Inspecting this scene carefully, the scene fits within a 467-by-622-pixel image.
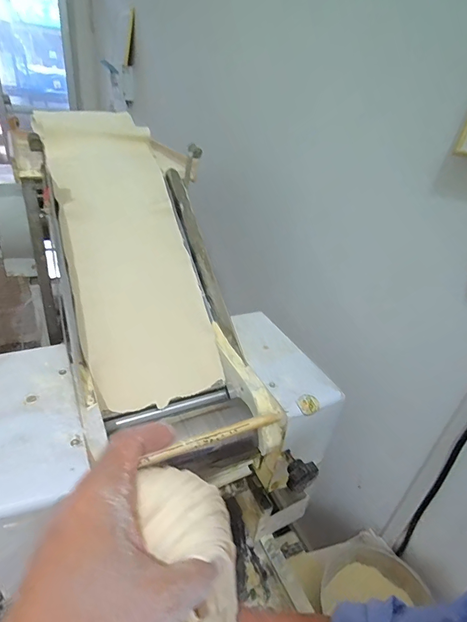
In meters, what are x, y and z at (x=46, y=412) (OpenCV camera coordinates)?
(-0.299, 0.161, 0.586)

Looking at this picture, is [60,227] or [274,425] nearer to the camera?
[274,425]

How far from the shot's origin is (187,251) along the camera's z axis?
0.906 m

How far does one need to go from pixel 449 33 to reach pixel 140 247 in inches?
30.05

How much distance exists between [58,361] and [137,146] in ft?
2.036

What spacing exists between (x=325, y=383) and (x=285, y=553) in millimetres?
461

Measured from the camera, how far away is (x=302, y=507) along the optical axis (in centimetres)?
88.2

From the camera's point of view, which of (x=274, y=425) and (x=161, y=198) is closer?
(x=274, y=425)

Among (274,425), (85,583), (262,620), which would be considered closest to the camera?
(85,583)

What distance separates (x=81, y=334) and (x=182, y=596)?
2.079 feet

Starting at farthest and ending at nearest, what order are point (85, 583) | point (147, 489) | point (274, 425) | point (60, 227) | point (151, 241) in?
point (151, 241)
point (60, 227)
point (274, 425)
point (147, 489)
point (85, 583)

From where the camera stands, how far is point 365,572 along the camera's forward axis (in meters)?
0.892

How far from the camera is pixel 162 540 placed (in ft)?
0.638

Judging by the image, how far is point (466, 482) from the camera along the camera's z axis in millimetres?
729

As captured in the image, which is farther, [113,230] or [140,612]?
[113,230]

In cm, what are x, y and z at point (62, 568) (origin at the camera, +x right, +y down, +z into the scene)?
(-7.1, 10.7, 15.4)

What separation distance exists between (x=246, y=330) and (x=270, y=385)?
0.178 metres

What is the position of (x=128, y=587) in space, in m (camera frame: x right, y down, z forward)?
(-0.045, 0.119, 0.160)

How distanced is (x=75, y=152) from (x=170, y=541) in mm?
925

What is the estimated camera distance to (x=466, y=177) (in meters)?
0.634

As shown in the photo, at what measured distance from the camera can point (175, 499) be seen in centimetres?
20.8

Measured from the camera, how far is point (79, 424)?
571 millimetres

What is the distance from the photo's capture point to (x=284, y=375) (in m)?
0.729
